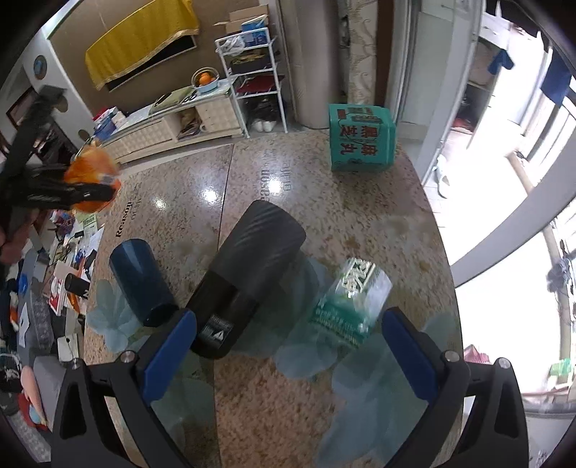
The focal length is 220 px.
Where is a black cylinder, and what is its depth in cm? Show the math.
Pixel: (252, 259)
Edges: (211, 262), (264, 299)
Span in pixels = √((264 − 211)² + (299 − 262)²) = 65 px
Real span ≈ 6.8 cm
Distance from the camera = focal length × real span ÷ span in pixels = 220 × 6.8 ÷ 65 = 23.0 cm
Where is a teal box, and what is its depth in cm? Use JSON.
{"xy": [363, 132], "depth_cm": 25.6}
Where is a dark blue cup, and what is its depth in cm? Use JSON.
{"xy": [135, 269], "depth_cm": 24.4}
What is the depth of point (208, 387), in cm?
22.9
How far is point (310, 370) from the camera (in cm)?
22.8
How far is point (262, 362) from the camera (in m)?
0.238
